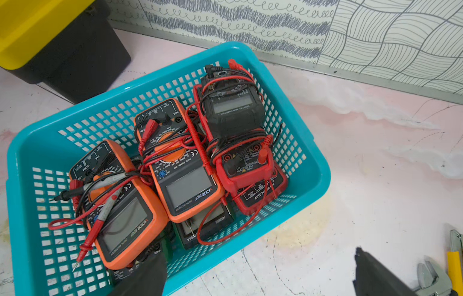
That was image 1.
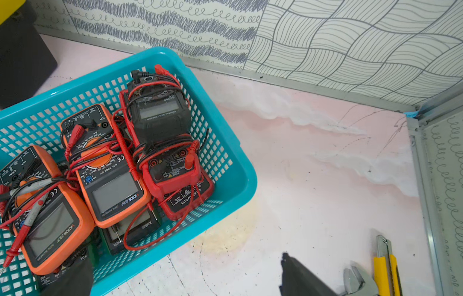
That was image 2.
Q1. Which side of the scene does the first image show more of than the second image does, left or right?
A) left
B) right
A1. A

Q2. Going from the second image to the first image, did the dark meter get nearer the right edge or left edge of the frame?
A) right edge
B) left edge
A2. A

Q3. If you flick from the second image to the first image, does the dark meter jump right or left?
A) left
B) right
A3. B

